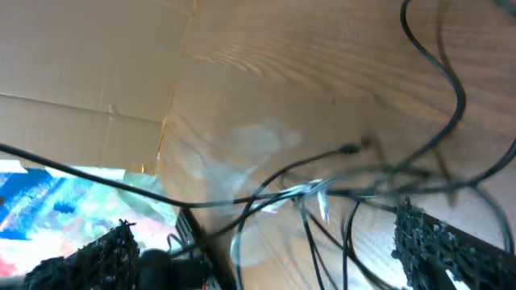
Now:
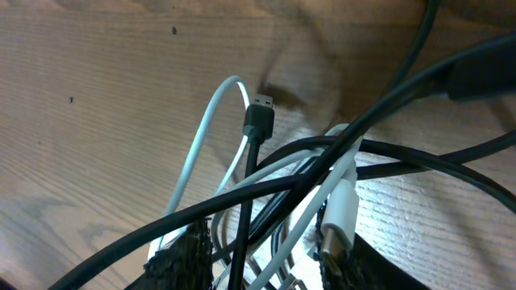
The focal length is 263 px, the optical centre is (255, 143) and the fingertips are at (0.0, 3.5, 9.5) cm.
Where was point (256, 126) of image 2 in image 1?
[346, 151]
